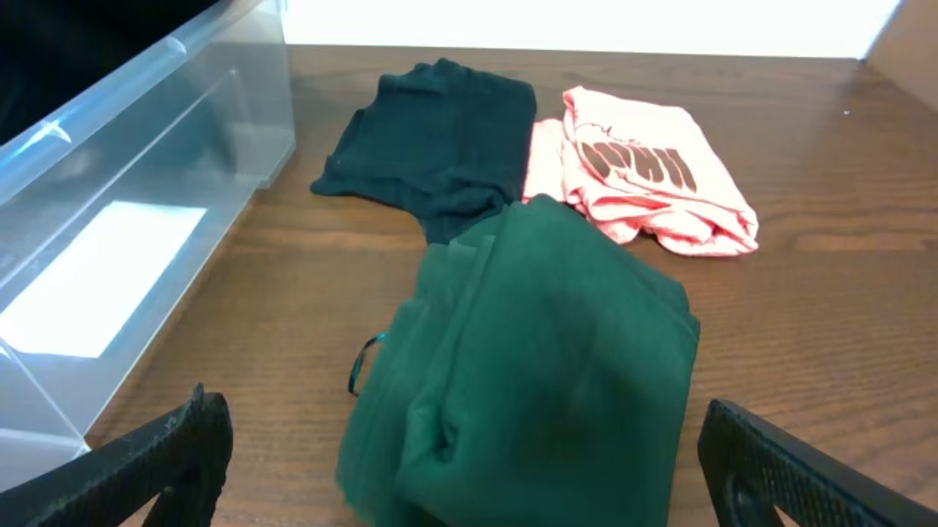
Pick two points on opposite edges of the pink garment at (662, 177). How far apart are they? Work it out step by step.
True size ≈ 15.6 cm
Edge pixels: (531, 150), (740, 194)
Size in the image = √((740 - 531)² + (194 - 150)²) = 214 px
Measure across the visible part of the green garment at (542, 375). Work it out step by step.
True size ≈ 14.0 cm
Edge pixels: (383, 348), (685, 400)
Size in the image = √((685 - 383)² + (400 - 348)²) = 306 px
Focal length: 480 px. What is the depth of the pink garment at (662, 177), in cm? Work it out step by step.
Distance = focal length · true size / size in the image = 480 · 15.6 / 214 = 35.0 cm
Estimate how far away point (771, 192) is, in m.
0.382
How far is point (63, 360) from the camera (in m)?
0.205
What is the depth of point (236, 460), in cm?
22.0
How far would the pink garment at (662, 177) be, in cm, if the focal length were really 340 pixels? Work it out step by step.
Distance = focal length · true size / size in the image = 340 · 15.6 / 214 = 24.8 cm
